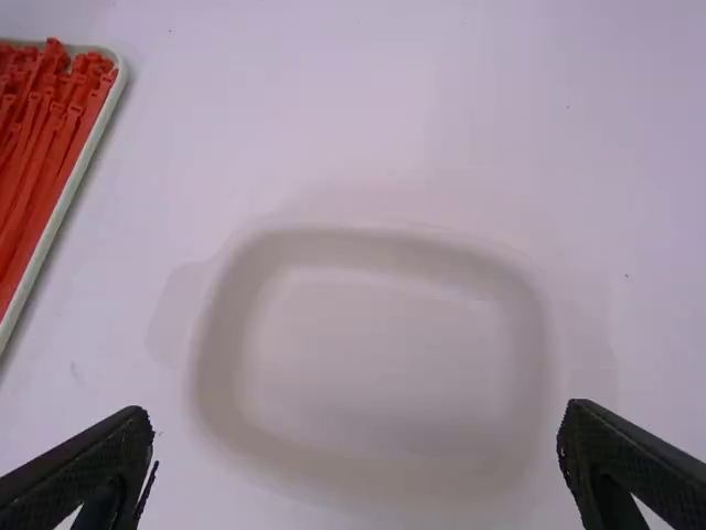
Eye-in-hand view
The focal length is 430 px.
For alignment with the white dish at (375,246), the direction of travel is right.
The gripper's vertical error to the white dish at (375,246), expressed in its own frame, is 0.027 m down.
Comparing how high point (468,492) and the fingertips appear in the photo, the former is lower.
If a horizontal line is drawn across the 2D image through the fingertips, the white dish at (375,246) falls above it.
